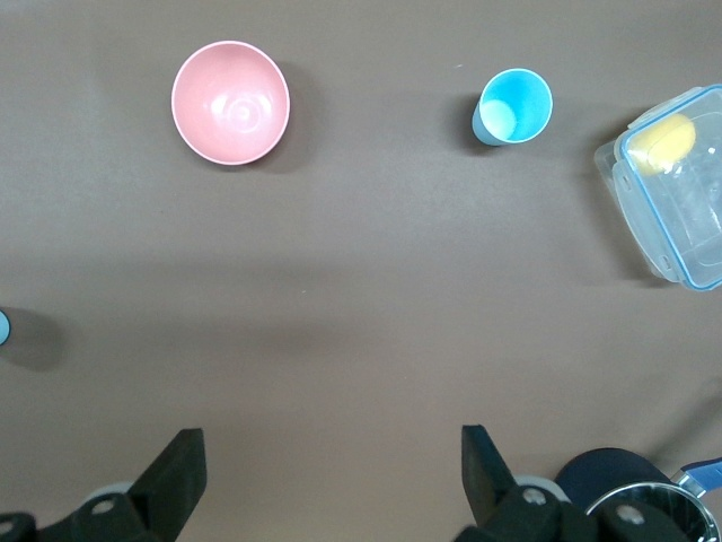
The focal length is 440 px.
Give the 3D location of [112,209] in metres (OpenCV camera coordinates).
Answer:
(-0.324, -0.081, 0.557)

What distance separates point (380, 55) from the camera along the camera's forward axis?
526 millimetres

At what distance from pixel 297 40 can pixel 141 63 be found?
7.68 inches

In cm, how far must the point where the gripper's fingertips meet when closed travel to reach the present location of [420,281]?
40.9

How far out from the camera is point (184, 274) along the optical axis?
567 mm

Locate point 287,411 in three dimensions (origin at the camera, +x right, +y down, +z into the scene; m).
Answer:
(-0.104, 0.187, 0.589)

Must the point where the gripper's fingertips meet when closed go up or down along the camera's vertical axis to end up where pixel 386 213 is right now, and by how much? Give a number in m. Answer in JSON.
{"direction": "up", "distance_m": 0.134}

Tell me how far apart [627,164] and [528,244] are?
14.0 centimetres

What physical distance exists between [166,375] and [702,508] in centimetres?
68.1

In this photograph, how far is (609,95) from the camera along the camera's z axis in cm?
52.7

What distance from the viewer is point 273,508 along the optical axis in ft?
2.00

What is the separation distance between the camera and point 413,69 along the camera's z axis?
52.8cm

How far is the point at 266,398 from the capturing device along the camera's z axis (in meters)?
0.59

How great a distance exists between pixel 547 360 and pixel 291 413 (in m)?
0.35

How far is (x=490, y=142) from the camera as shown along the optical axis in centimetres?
52.0

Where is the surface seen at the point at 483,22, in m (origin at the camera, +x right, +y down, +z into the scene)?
(0.143, -0.301, 0.519)

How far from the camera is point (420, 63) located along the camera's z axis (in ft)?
1.73

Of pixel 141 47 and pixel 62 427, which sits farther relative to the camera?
pixel 62 427

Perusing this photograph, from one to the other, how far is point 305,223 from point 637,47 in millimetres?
455

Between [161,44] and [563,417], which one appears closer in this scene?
[161,44]

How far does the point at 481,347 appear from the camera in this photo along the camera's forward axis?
1.876 ft

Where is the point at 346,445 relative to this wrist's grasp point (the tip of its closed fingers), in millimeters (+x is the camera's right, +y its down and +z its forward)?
(-12, 175, 430)

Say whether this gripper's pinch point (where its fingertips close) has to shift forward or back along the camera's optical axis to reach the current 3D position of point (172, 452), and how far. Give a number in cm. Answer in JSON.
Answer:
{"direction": "back", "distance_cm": 3.4}

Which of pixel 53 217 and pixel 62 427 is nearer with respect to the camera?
pixel 53 217

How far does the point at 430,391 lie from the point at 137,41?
57.6cm

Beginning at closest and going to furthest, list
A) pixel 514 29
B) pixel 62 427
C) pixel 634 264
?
pixel 514 29 → pixel 634 264 → pixel 62 427

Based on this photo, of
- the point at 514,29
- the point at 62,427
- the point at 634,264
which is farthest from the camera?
the point at 62,427
